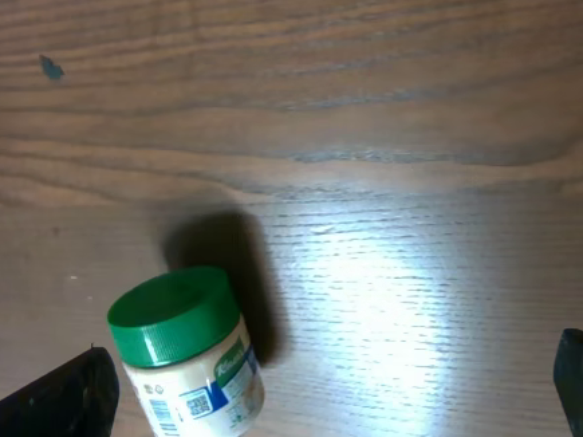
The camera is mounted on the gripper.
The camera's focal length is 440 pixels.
Query: Tell me the depth offset from the point at (398, 123) to the point at (334, 236). Report lengths in centimetres. Reply in plain English.
Result: About 3.2 centimetres.
Query: Tell me the depth offset from the point at (555, 199) to the point at (178, 115). Report lengths in centimetres. Reply in plain English.
Result: About 4.8 centimetres.
Query: Tell me the depth offset from the point at (480, 106) to the point at (382, 429). Report lengths in centimetres. Reply in plain English.
Result: About 8.5 centimetres.
Query: Tell me the distance between the camera and the point at (233, 181). Report lengths in centimetres. Reply in plain English.
Result: About 24.0 centimetres.
Query: Please determine how far apart the point at (398, 123) and the point at (334, 236) are. Report lengths in centimetres. Reply in plain English.
Result: Around 6.8 centimetres, point to point.
Query: Distance from the point at (382, 429) to the point at (555, 199)? Report lengths in centimetres. Reply in plain English.
Result: That's roughly 17.6 centimetres.
